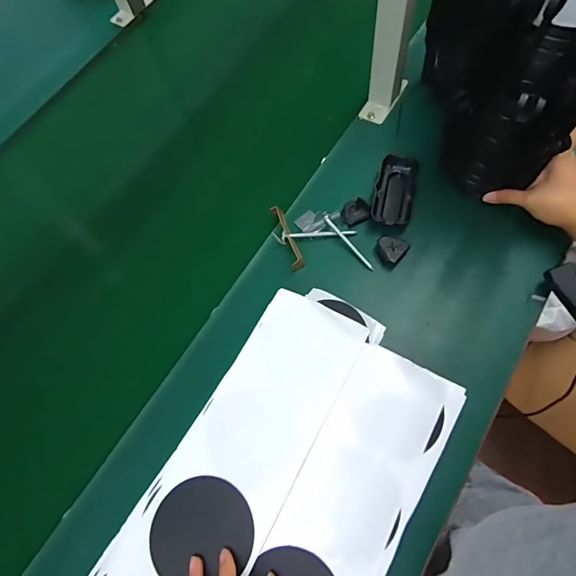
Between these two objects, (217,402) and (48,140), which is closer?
(217,402)

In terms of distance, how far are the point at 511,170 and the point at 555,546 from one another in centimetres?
40.1

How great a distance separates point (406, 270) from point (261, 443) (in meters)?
0.281

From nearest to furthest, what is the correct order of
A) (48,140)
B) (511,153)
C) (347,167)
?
1. (511,153)
2. (347,167)
3. (48,140)

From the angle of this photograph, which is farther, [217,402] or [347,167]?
[347,167]

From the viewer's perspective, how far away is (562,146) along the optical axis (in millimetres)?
429

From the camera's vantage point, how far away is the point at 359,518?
380mm

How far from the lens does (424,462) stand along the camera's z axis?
0.386 meters

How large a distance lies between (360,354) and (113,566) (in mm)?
325

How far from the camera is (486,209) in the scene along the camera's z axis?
20.86 inches

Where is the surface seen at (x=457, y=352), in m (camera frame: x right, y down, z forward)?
(0.199, 0.076, 0.470)

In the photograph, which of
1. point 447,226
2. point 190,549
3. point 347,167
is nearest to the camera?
point 190,549

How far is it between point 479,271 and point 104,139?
76.8 centimetres

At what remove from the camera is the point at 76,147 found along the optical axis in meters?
0.785

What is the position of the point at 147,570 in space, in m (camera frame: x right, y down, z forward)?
(-0.128, 0.258, 0.364)

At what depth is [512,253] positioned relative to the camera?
50.7 centimetres

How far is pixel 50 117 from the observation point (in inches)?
28.71

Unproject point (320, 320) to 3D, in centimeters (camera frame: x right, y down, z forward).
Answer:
(3.5, 3.5, 44.0)

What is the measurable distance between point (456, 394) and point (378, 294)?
0.497ft

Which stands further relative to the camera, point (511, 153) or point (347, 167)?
point (347, 167)

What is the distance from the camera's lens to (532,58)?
36.1 cm

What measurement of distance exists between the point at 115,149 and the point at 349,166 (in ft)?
1.817

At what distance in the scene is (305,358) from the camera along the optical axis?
43.1 cm
